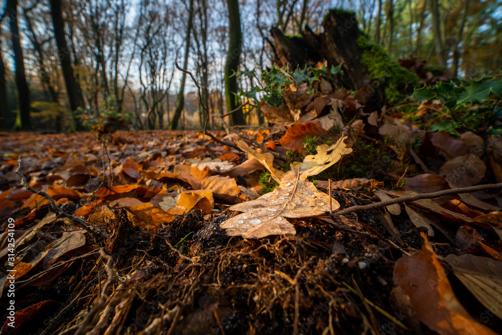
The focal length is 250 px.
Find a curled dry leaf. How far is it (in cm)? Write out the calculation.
Location: (278, 209)
Edges: (223, 228), (323, 193)
Apparent size = √((323 - 223)² + (228 - 193)²) = 106 px
Physical size ≈ 9.5 cm
Distance from the camera = focal length × physical size / apparent size = 250 × 9.5 / 106 = 22.4 cm
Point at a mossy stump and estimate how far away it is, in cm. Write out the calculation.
Location: (352, 58)
Edges: (272, 28), (415, 86)
Apparent size = √((415 - 272)² + (86 - 28)²) = 154 px
Physical size ≈ 41.8 cm
Distance from the camera = focal length × physical size / apparent size = 250 × 41.8 / 154 = 67.9 cm
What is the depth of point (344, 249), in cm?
18.7
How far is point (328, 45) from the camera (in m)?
0.704
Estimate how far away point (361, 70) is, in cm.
66.9
